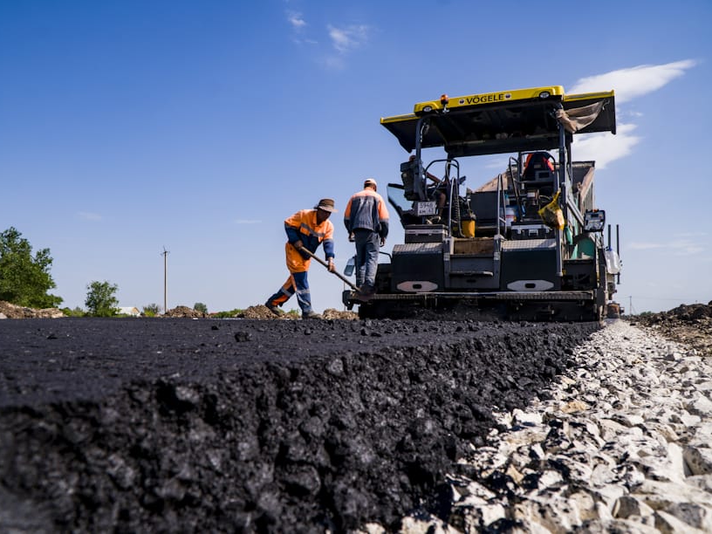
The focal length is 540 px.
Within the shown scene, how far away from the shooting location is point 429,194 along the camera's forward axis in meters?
8.06

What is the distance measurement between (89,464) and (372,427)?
3.02 ft

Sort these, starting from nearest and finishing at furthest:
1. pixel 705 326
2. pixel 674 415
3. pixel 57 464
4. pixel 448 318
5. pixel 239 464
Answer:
pixel 57 464 < pixel 239 464 < pixel 674 415 < pixel 448 318 < pixel 705 326

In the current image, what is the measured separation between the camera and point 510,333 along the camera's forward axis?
3802mm

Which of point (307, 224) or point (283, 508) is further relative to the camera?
point (307, 224)

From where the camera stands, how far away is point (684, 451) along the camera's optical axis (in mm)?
2102

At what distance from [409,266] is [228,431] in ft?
20.1

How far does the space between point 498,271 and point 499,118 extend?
7.04ft

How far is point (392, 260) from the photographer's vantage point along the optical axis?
295 inches

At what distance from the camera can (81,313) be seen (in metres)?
19.9

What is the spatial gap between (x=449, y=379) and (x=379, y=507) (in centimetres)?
108

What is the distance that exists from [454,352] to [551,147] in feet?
19.6

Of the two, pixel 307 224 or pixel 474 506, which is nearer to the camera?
pixel 474 506

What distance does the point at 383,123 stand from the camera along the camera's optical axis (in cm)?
787

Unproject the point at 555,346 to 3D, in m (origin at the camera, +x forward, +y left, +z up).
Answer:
(4.44, -1.61, -0.65)

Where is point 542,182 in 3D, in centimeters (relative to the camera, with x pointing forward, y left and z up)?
(758, -258, 116)

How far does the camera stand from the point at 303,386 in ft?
5.50

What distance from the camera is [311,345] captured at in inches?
99.5

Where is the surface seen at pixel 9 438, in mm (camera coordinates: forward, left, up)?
(996, 648, -321)

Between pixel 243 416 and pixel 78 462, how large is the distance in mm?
439

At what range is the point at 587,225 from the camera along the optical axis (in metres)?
7.92

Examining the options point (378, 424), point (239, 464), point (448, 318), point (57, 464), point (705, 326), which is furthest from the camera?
point (705, 326)
